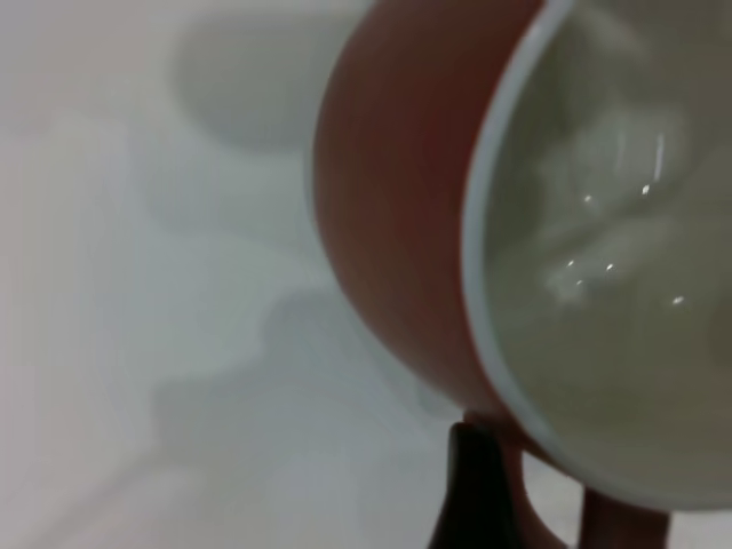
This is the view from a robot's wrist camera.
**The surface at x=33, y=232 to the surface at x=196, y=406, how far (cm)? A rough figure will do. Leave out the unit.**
6

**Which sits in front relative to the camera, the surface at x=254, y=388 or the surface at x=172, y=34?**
surface at x=172, y=34

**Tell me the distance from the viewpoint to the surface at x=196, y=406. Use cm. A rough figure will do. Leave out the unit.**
17

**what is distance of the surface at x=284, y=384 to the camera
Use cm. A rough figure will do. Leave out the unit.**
18

